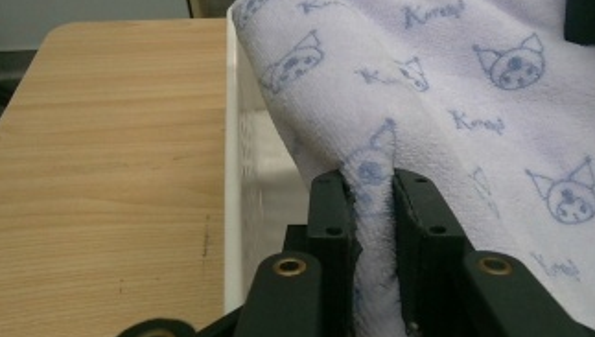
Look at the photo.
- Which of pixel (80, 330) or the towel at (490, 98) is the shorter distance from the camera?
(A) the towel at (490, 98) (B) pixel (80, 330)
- A
